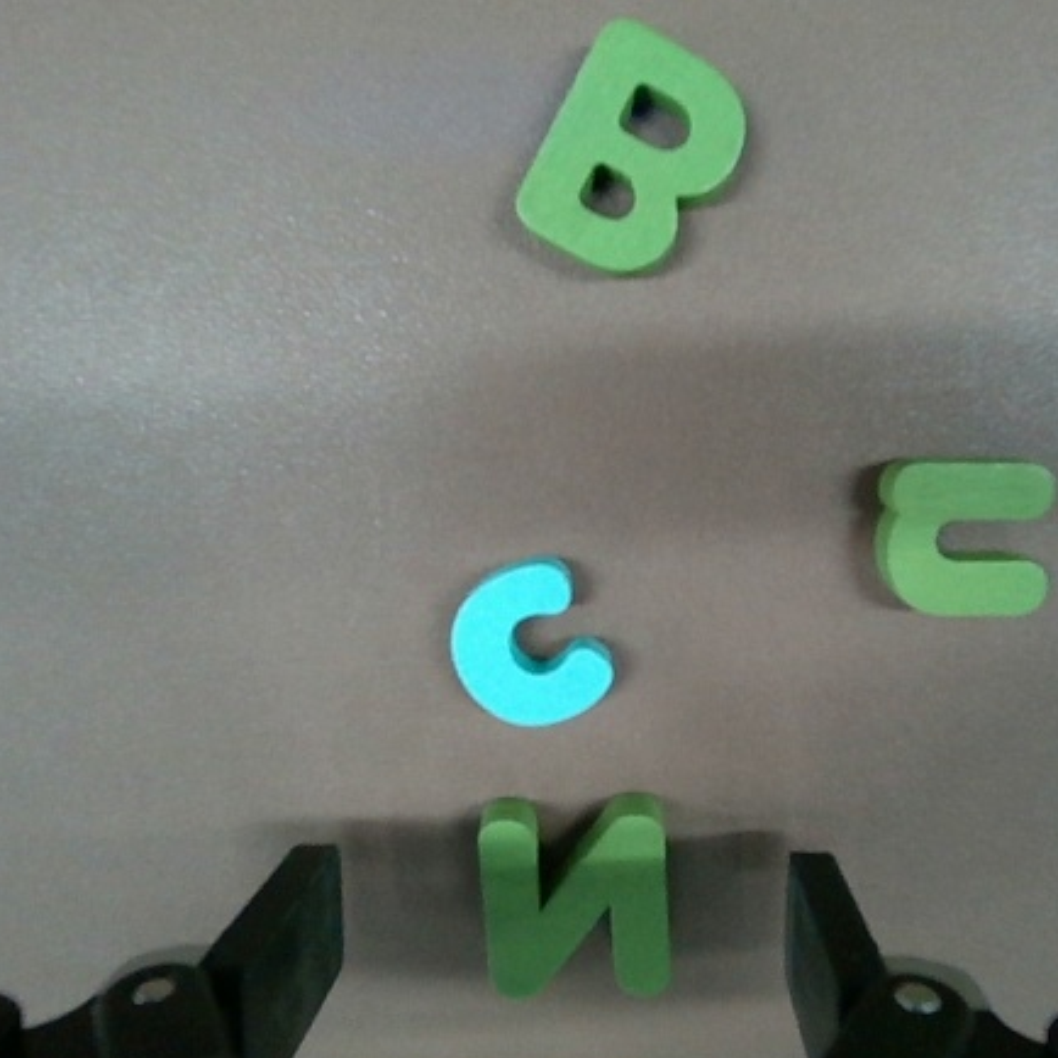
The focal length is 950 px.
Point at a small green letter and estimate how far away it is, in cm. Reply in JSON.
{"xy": [591, 147], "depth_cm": 13.1}
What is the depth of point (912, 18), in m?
0.14
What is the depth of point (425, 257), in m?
0.14
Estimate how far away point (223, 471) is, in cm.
14.6
